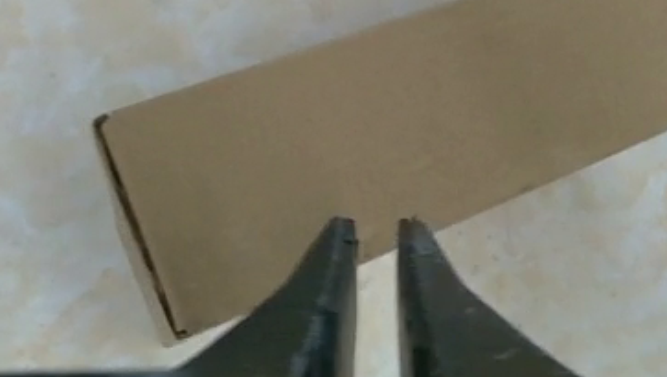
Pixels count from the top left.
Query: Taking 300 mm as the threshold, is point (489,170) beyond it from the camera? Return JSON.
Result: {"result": false}
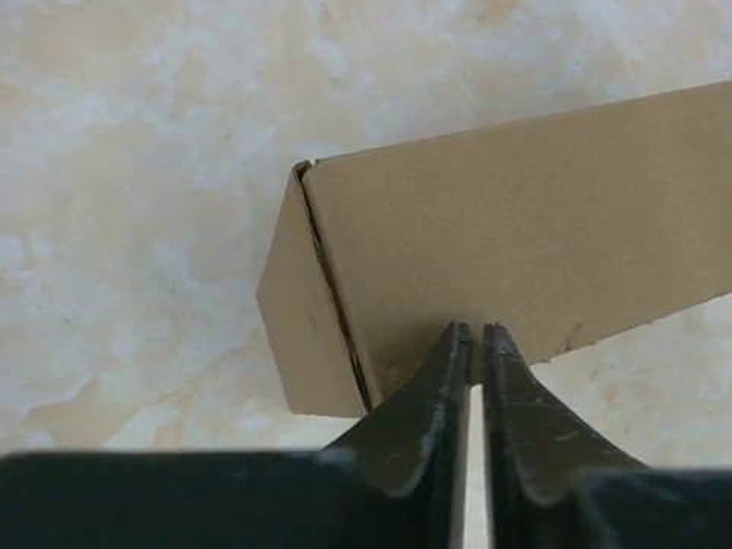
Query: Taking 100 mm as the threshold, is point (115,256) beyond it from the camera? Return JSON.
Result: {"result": true}
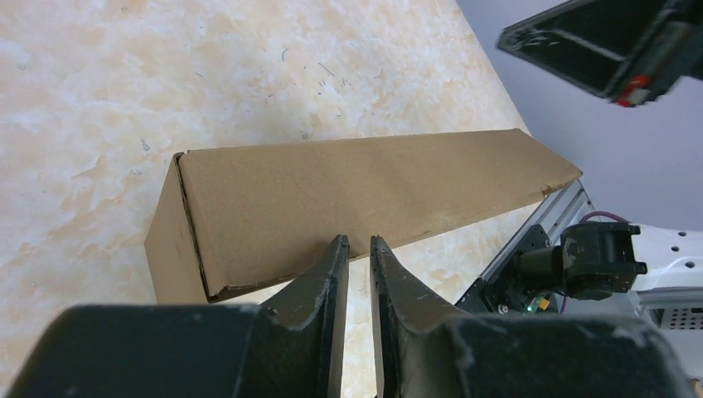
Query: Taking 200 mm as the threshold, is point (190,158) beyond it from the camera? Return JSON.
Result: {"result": false}
